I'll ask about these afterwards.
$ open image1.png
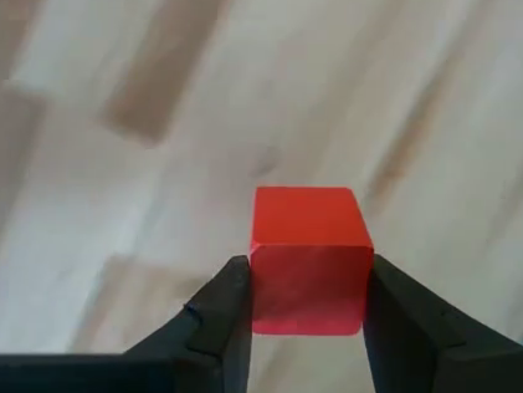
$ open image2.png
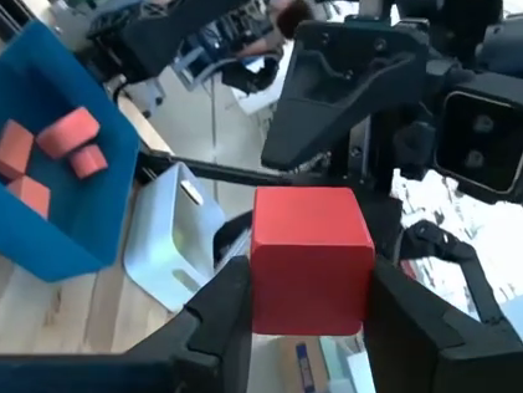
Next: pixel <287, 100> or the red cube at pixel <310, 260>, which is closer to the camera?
the red cube at pixel <310, 260>
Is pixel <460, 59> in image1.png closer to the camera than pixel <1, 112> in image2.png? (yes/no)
yes
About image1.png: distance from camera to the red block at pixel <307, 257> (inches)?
about 3.5 inches
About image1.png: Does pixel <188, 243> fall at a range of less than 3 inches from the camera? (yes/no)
no
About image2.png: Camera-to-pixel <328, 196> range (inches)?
about 4.4 inches
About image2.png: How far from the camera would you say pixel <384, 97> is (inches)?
about 6.9 inches
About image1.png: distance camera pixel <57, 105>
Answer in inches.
about 4.1 inches
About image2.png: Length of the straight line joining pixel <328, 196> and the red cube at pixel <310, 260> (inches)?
about 1.0 inches
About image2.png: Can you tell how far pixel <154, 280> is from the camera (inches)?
about 20.4 inches
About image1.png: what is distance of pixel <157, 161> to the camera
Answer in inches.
about 4.8 inches
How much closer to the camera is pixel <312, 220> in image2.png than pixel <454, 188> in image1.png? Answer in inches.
3.2 inches
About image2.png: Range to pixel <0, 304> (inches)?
about 13.3 inches
